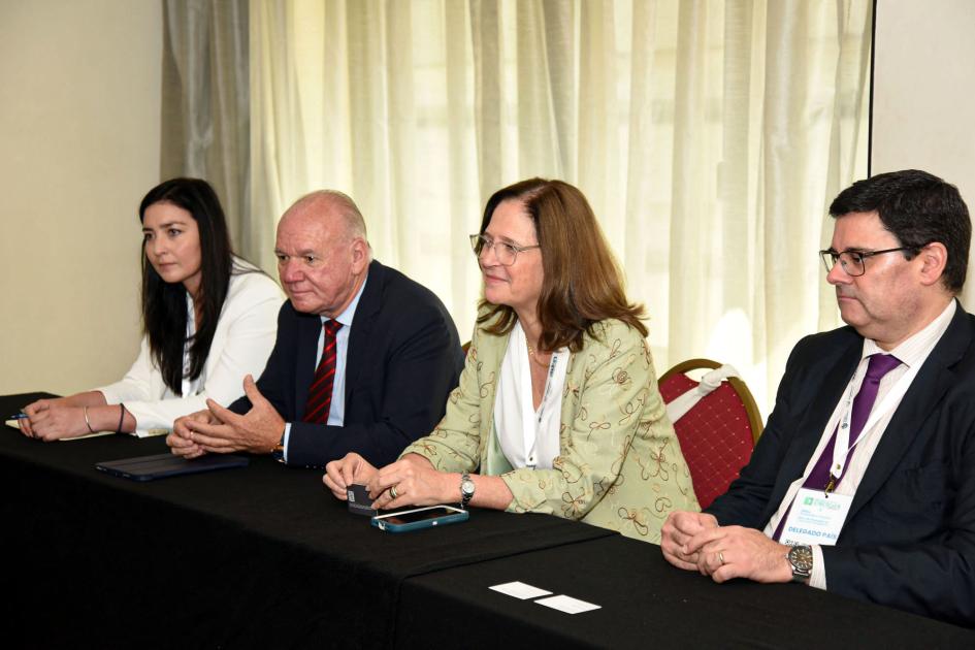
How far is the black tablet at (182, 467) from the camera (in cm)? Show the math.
Opposite edges: (108, 473), (244, 456)
Physical span across the line of sight ≈ 32.8 cm
Span in pixels = √((244 − 108)² + (473 − 456)²) = 137 px
Focal length ≈ 1010 px
Distance = focal length × physical span / span in pixels = 1010 × 32.8 / 137 = 241.8 cm
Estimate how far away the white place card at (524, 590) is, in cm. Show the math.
Opposite edges: (488, 587), (551, 593)
Physical span across the line of sight ≈ 9.5 cm
Span in pixels = √((551 − 488)² + (593 − 587)²) = 63 px
Distance = focal length × physical span / span in pixels = 1010 × 9.5 / 63 = 152.3 cm
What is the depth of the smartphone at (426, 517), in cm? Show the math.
Opposite edges: (373, 526), (468, 511)
Physical span across the line of sight ≈ 18.2 cm
Span in pixels = √((468 − 373)² + (526 − 511)²) = 96 px
Distance = focal length × physical span / span in pixels = 1010 × 18.2 / 96 = 191.5 cm
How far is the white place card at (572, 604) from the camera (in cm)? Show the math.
Opposite edges: (535, 600), (600, 608)
Physical span across the line of sight ≈ 9.6 cm
Span in pixels = √((600 − 535)² + (608 − 600)²) = 65 px
Distance = focal length × physical span / span in pixels = 1010 × 9.6 / 65 = 149.2 cm
